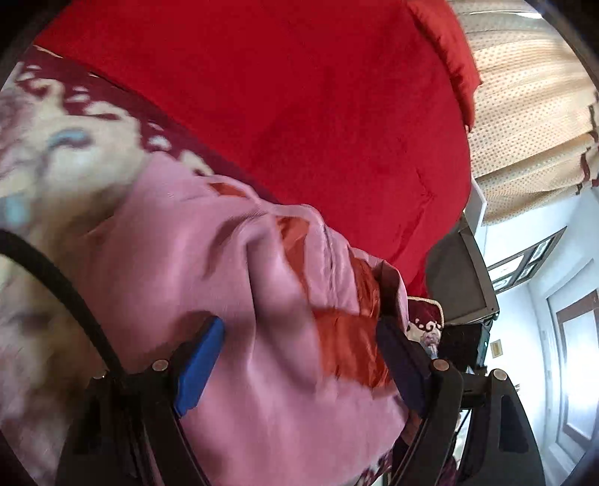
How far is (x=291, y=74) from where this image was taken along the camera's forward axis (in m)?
0.233

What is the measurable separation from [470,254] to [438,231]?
1.510ft

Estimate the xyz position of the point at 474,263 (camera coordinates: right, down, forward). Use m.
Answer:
(0.858, 0.034, 0.865)

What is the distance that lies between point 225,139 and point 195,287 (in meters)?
0.181

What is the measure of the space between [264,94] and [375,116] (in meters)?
0.208

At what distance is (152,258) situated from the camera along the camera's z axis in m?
0.094

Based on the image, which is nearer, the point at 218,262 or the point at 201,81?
the point at 218,262

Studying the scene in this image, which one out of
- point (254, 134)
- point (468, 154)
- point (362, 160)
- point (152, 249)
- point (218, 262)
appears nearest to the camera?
point (152, 249)

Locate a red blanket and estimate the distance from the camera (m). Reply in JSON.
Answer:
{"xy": [300, 94], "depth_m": 0.255}

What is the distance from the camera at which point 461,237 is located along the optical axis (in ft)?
3.128

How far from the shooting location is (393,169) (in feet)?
1.354

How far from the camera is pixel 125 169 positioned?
0.338ft

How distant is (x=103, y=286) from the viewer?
8.1 centimetres

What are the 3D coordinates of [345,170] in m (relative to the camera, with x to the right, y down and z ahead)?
(0.080, -0.145, 0.360)

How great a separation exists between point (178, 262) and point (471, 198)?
1120mm

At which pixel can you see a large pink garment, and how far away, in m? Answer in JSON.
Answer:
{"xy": [210, 262], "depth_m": 0.119}

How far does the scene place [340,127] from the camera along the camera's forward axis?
314 millimetres

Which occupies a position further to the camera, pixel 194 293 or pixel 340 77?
pixel 340 77

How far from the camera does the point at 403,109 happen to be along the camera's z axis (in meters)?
0.344
